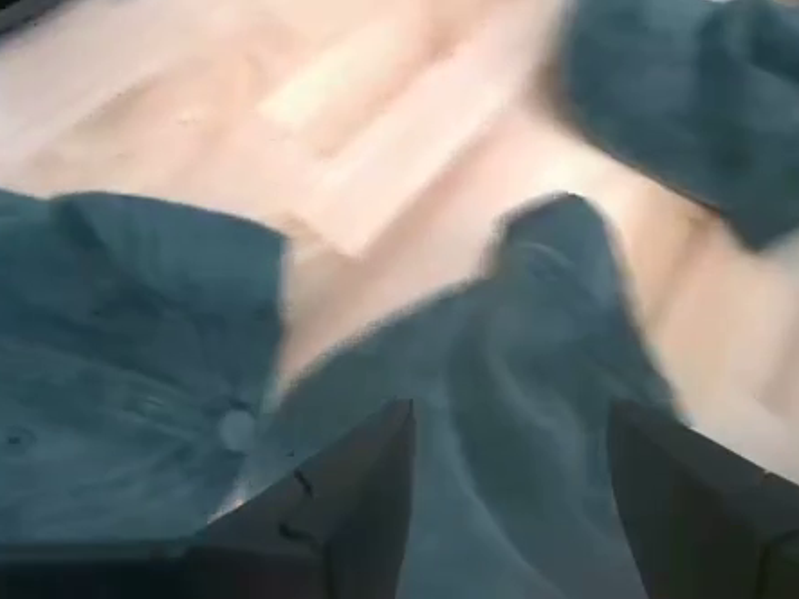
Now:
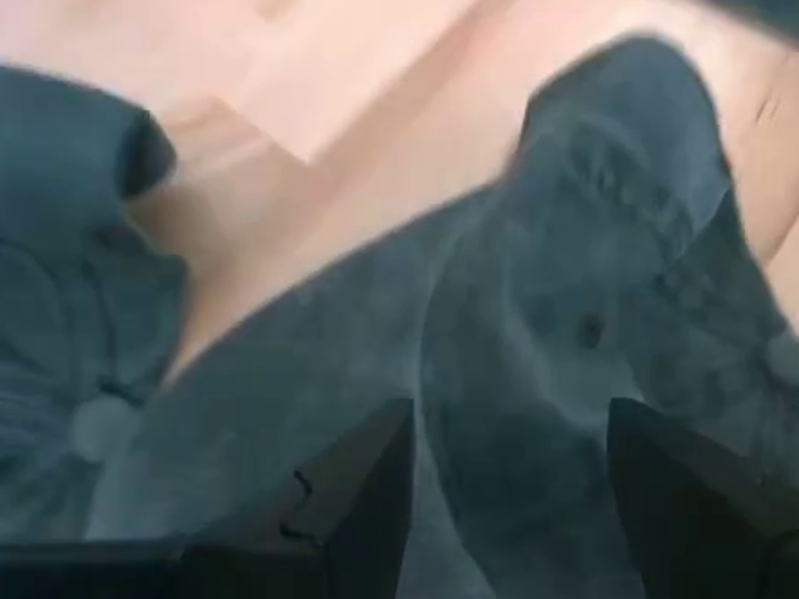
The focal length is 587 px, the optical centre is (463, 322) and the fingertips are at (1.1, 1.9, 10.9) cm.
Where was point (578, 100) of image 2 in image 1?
[535, 237]
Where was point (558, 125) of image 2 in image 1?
[524, 253]
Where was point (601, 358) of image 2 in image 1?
[548, 391]
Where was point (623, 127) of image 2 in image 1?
[560, 253]
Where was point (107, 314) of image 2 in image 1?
[231, 357]
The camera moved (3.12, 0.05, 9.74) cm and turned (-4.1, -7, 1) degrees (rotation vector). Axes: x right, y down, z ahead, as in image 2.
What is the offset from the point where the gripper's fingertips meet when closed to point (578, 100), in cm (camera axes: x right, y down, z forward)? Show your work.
Match in image 1: (535, 237)
Lens distortion: small
Corrected for the turn = (535, 237) rotated by (4.1, 7, -1) degrees = (609, 189)
Parallax in y = 189 − 100 = 89 px
Pixels from centre = 189 − 322 = -133 px
Depth = (focal length × move down − pixels from centre × move ahead) ÷ parallax = (587 × 0.05 − (-133) × 9.74) ÷ 89 = (29.35 − (-1295.42)) ÷ 89 = 1324.77 ÷ 89 = 14.9 cm
Right of the camera = (x − centre x) × depth ÷ focal length = (578 − 463) × 14.9 ÷ 587 = 2.9 cm
Down from the camera = (y − centre y) × depth ÷ focal length = (100 − 322) × 14.9 ÷ 587 = -5.6 cm
Offset = (right, down, depth) − fingertips = (2.9, -5.6, 14.9) − (1.1, 1.9, 10.9) = (1.8, -7.5, 4.0) cm
Between the fingers? no
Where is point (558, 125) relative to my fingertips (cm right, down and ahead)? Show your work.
Match in image 1: (524, 253)
Lens distortion: small
Corrected for the turn = (524, 253) rotated by (4.1, 7, -1) degrees = (597, 206)
Parallax in y = 206 − 125 = 81 px
Pixels from centre = 206 − 322 = -116 px
Depth = (focal length × move down − pixels from centre × move ahead) ÷ parallax = (587 × 0.05 − (-116) × 9.74) ÷ 81 = (29.35 − (-1129.84)) ÷ 81 = 1159.19 ÷ 81 = 14.3 cm
Right of the camera = (x − centre x) × depth ÷ focal length = (558 − 463) × 14.3 ÷ 587 = 2.3 cm
Down from the camera = (y − centre y) × depth ÷ focal length = (125 − 322) × 14.3 ÷ 587 = -4.8 cm
Offset = (right, down, depth) − fingertips = (2.3, -4.8, 14.3) − (1.1, 1.9, 10.9) = (1.2, -6.7, 3.4) cm
Between the fingers? no
